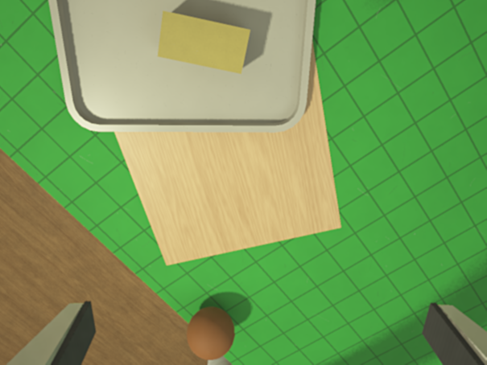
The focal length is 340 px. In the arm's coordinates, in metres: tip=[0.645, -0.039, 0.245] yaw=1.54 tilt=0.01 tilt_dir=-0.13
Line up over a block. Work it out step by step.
Block: at (203, 42)
Spot straight below the gripper: (237, 117)
Error right in the image ≈ -0.029 m
Error up in the image ≈ 0.069 m
Image right, in the arm's axes = (cos(yaw), sin(yaw)) = (cos(1.54), sin(1.54)) = (0.031, 1.000)
Image up, in the arm's axes = (-sin(yaw), cos(yaw)) = (-1.000, 0.031)
Move = error right × image right + error up × image up = -0.029 × (0.031, 1.000) + 0.069 × (-1.000, 0.031) = (-0.070, -0.027) m
New position = tip + move = (0.645, -0.039) + (-0.070, -0.027) = (0.575, -0.066) m
Length of the move = √((-0.070)² + (-0.027)²) = 0.075 m
Lined up already (within 0.02 m)? 0.075 ≥ 0.02, so no
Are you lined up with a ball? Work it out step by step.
Ball: at (210, 333)
Spot straight below the gripper: (237, 117)
Error right in the image ≈ -0.027 m
Error up in the image ≈ -0.231 m
Image right, in the arm's axes = (cos(yaw), sin(yaw)) = (cos(1.54), sin(1.54)) = (0.031, 1.000)
Image up, in the arm's axes = (-sin(yaw), cos(yaw)) = (-1.000, 0.031)
Move = error right × image right + error up × image up = -0.027 × (0.031, 1.000) + (-0.231) × (-1.000, 0.031) = (0.230, -0.034) m
New position = tip + move = (0.645, -0.039) + (0.230, -0.034) = (0.875, -0.073) m
Length of the move = √(0.230² + (-0.034)²) = 0.232 m
Lined up (within 0.02 m)? 0.232 ≥ 0.02, so no
